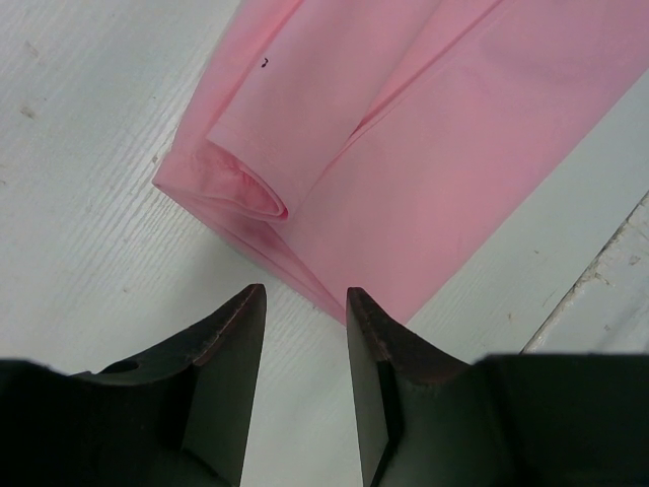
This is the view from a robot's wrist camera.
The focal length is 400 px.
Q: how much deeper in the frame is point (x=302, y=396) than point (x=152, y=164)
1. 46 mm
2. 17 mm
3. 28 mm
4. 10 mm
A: 1. 46 mm
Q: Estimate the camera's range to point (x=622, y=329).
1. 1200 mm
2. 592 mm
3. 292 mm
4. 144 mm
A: 3. 292 mm
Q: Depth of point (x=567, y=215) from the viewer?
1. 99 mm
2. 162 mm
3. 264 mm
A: 3. 264 mm
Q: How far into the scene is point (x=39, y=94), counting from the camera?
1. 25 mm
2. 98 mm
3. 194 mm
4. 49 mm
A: 3. 194 mm
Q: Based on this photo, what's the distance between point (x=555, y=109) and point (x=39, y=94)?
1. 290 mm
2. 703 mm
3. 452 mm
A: 1. 290 mm
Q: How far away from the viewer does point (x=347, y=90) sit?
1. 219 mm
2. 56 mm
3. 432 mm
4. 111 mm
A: 1. 219 mm
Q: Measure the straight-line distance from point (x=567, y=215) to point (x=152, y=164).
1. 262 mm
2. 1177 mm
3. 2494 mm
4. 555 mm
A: 1. 262 mm
